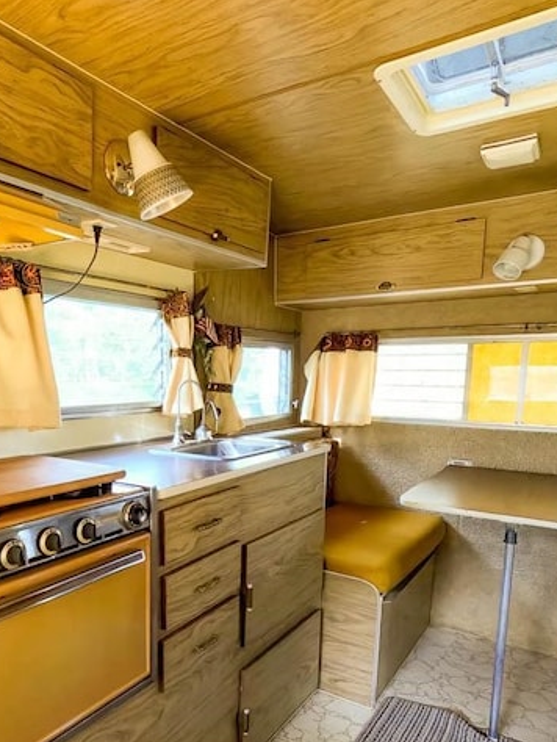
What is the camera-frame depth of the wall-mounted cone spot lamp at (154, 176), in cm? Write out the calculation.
Edge pixels: (112, 142), (169, 213)
Physical size across the view ≈ 23.4 cm
Size in the image = √((169 - 112)² + (213 - 142)²) = 91 px
Focal length ≈ 540 px
Depth = focal length · physical size / size in the image = 540 · 23.4 / 91 = 138.9 cm
